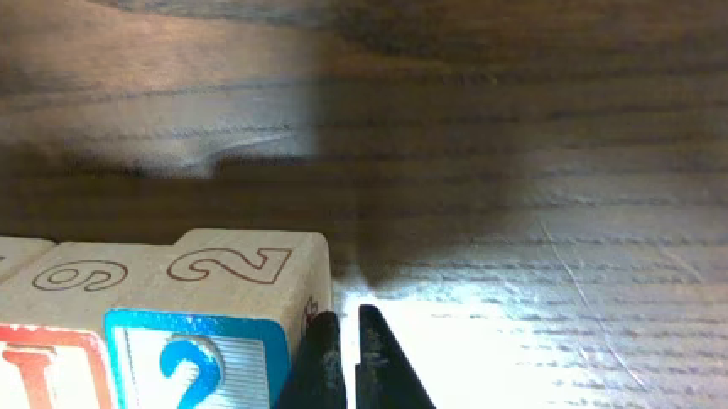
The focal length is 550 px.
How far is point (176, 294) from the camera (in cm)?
8.7
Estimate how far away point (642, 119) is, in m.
0.088
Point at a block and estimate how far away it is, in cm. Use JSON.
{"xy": [205, 328], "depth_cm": 8.2}
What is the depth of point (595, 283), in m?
0.097
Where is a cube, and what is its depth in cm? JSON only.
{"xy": [27, 342], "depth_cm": 8.8}
